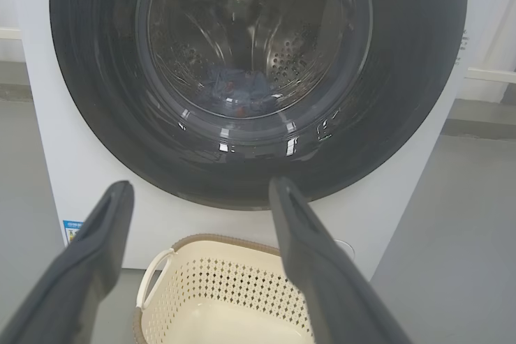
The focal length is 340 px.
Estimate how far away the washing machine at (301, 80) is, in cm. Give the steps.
Actual size ≈ 58.4 cm
Edges: (30, 80), (460, 80)
Apparent size = 460 − 30 = 430 px
Depth = focal length × actual size ÷ apparent size = 340 × 58.4 ÷ 430 = 46.2 cm
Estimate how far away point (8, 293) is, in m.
0.589
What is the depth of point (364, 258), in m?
0.604
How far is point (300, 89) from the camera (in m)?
0.496
